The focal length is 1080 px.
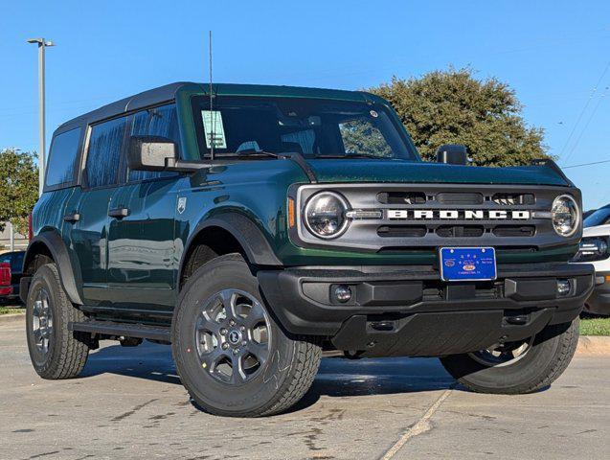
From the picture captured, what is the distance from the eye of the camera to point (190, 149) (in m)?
6.95

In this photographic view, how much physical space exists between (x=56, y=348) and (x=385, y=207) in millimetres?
3825

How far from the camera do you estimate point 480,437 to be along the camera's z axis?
17.6 ft

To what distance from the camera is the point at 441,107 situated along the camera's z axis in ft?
164

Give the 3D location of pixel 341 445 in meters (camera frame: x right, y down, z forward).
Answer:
(0.17, 1.03, 5.16)

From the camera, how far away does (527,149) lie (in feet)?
166

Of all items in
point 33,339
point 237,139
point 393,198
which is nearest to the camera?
point 393,198

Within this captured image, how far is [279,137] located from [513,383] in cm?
222

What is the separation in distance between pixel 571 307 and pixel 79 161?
173 inches

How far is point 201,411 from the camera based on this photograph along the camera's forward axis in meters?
6.43

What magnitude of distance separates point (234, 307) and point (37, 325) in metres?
3.45

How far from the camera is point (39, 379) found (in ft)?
28.7

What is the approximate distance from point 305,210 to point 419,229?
64cm

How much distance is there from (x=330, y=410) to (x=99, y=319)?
2.60 meters

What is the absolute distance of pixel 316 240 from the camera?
552cm

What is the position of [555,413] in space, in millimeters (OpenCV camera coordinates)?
(1447, 1058, 6203)

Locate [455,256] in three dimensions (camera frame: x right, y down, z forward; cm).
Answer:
(79, 14, 568)

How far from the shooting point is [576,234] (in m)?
6.33

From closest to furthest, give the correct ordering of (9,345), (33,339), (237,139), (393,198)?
(393,198) → (237,139) → (33,339) → (9,345)

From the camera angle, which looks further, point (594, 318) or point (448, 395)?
point (594, 318)

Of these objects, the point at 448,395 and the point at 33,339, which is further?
the point at 33,339

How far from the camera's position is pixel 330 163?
5820 mm
